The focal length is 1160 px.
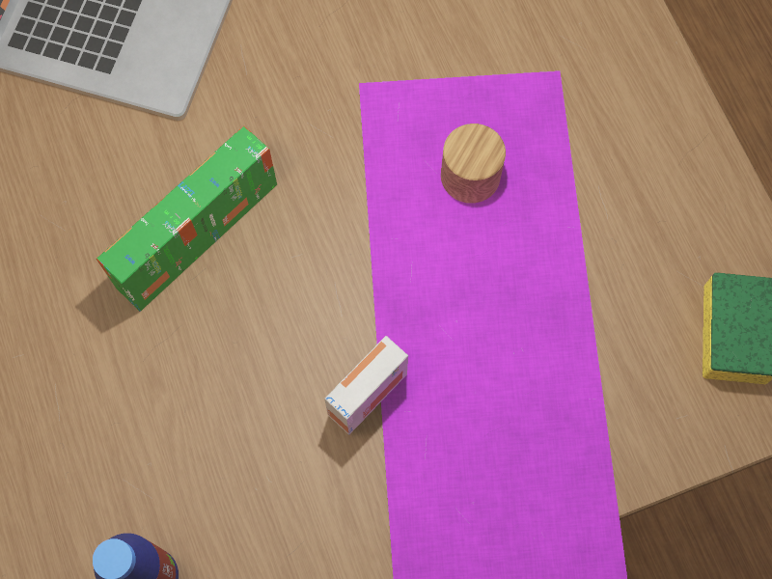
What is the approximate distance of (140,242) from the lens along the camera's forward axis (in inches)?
40.58

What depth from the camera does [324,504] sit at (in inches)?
40.88

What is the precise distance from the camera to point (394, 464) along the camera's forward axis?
1.048 m

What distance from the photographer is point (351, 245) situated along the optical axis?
3.669 ft

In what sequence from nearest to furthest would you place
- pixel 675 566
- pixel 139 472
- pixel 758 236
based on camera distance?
pixel 139 472 < pixel 758 236 < pixel 675 566

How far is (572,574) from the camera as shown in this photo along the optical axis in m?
1.017

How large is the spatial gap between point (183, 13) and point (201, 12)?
0.70 inches

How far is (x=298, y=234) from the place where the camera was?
44.16 inches

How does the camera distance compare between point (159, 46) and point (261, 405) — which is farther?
point (159, 46)

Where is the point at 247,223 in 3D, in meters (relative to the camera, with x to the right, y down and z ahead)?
(-0.134, -0.064, 1.126)

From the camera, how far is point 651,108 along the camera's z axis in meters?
1.166

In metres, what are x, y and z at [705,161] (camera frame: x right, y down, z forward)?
(0.316, -0.126, 1.147)

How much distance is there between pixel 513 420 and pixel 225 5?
515 mm

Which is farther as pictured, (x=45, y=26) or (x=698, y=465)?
(x=45, y=26)

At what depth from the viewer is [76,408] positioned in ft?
3.499

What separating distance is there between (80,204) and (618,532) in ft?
1.951

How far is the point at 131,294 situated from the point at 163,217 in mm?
77
